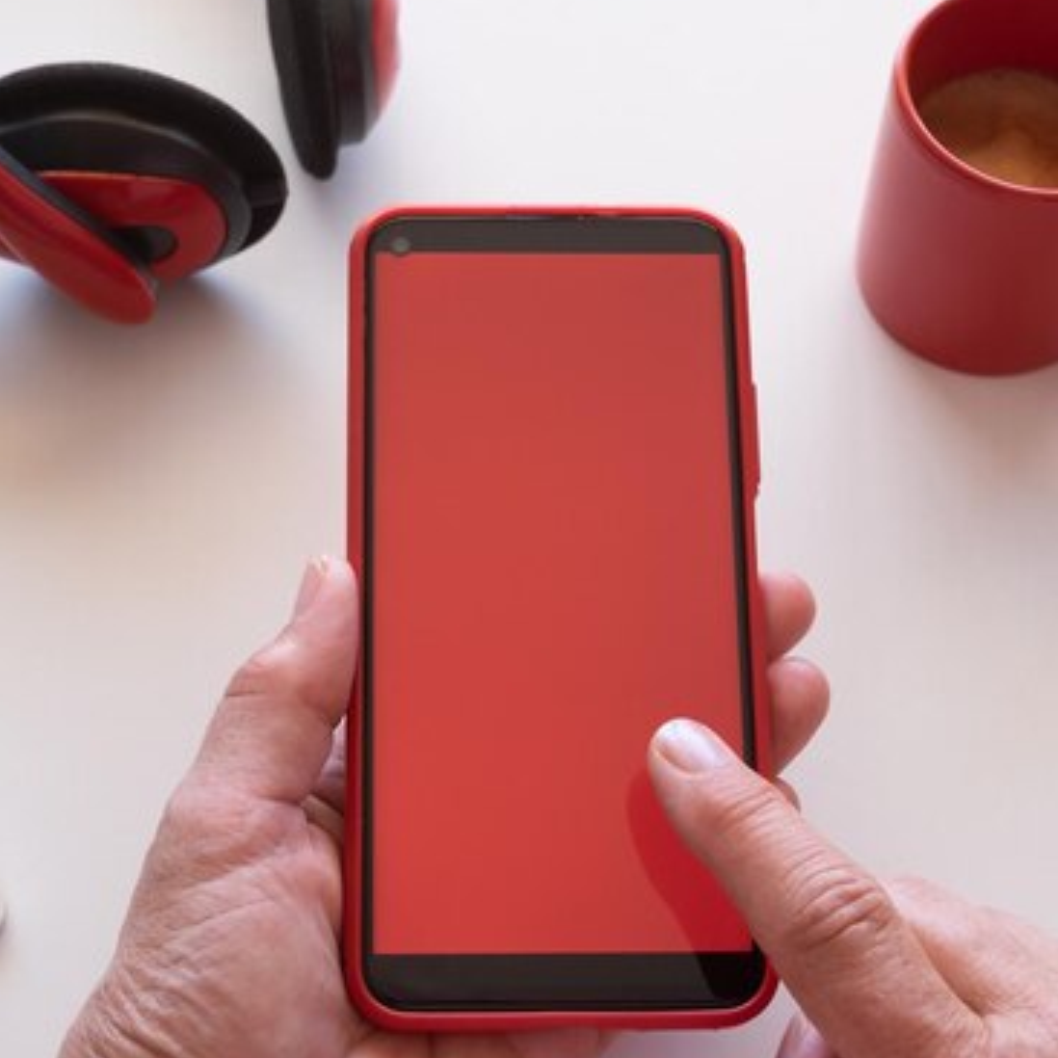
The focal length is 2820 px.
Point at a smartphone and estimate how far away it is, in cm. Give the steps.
Position in the image: (547, 614)
Endpoints: (536, 1024), (553, 209)
Size in the image = sqrt((553 - 536)**2 + (1024 - 209)**2) = 815 px
True size ~ 18.0 cm
Distance = focal length * true size / size in the image = 2820 * 18.0 / 815 = 62.3 cm
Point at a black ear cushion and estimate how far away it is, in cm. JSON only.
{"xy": [137, 137], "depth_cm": 64.8}
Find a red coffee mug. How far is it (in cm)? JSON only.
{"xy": [1042, 238], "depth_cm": 63.0}
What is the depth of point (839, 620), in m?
0.663
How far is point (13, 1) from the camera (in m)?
0.736
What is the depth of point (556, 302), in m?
0.638
